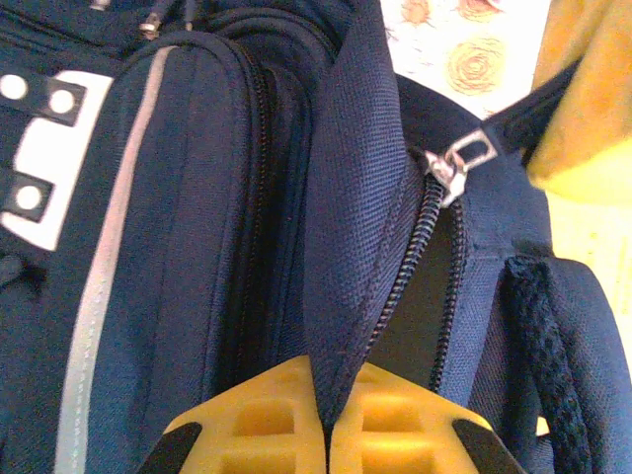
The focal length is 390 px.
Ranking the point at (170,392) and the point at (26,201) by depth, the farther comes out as the point at (26,201).
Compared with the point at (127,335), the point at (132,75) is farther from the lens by 0.8 inches.
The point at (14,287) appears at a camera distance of 7.7 inches.
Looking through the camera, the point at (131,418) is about 4.6 inches away.
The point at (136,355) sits 4.7 inches from the camera.
